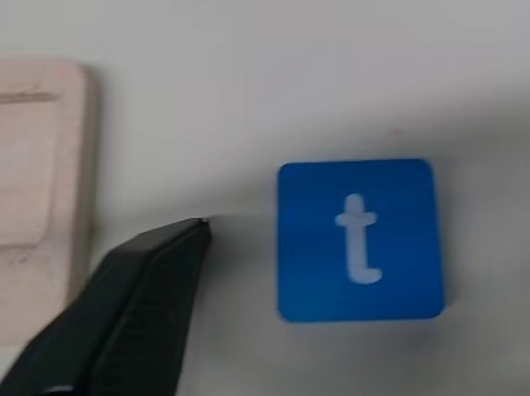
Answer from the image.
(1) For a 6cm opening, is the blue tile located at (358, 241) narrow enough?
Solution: Yes.
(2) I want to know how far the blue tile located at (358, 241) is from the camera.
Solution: 9.4cm.
